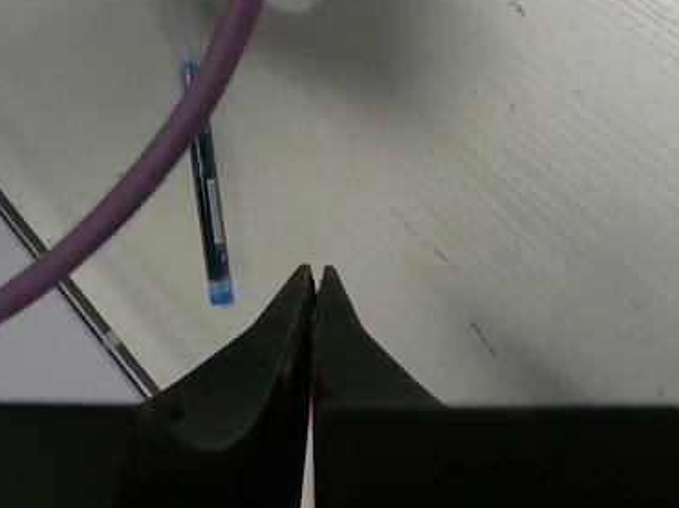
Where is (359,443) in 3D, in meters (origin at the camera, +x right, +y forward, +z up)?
(0.001, 0.033, -0.009)

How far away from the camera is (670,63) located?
0.773ft

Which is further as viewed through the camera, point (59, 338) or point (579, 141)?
point (59, 338)

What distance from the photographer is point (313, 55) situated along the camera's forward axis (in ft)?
0.982

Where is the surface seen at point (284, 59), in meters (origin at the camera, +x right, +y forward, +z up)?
(-0.024, 0.306, 0.085)

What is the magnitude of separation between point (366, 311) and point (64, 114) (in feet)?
0.647

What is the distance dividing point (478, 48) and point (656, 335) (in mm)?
122

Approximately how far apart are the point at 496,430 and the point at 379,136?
26.3 cm

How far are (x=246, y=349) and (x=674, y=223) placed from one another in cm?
19.2

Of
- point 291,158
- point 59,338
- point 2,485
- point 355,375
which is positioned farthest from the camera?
point 59,338

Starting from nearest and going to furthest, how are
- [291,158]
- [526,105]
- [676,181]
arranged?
[676,181] → [526,105] → [291,158]

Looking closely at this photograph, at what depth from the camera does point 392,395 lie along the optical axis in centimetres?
8.4

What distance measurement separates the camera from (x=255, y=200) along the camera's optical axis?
0.323 m

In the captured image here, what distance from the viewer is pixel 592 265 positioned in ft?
0.846

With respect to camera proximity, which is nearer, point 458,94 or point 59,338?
point 458,94

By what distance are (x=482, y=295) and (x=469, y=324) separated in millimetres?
13

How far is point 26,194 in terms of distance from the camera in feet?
1.300

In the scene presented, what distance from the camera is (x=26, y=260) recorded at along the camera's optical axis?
1.312ft

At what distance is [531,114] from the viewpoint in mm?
260

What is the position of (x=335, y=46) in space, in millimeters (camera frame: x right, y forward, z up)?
(-1, 294, 87)

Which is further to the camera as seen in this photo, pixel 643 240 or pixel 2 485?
pixel 643 240

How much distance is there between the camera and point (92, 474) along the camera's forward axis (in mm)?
33

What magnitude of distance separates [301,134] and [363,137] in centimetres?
3.0
